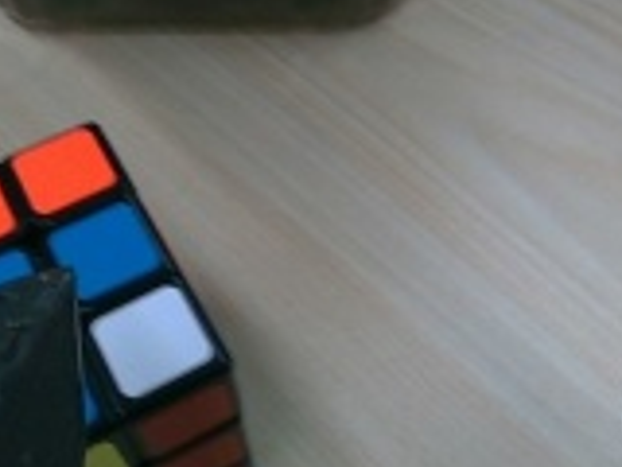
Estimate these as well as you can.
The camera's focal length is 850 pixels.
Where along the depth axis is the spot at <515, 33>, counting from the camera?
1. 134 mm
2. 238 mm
2. 238 mm
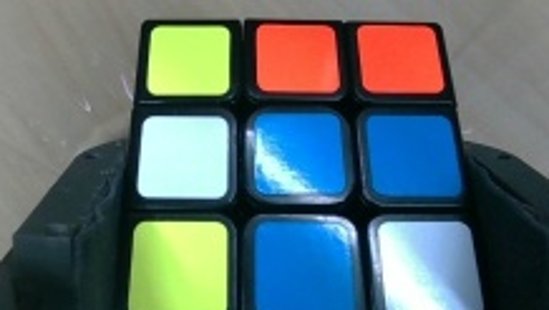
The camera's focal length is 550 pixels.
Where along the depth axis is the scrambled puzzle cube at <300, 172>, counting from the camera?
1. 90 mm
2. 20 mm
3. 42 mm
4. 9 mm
1. 90 mm
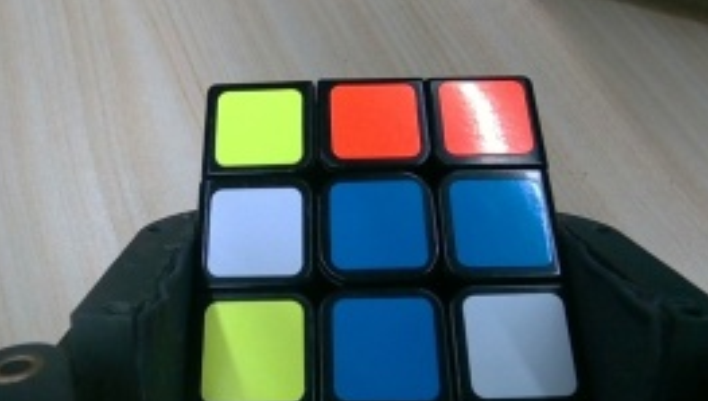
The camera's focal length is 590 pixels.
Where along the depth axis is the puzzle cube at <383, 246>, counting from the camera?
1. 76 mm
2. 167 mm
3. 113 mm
1. 76 mm
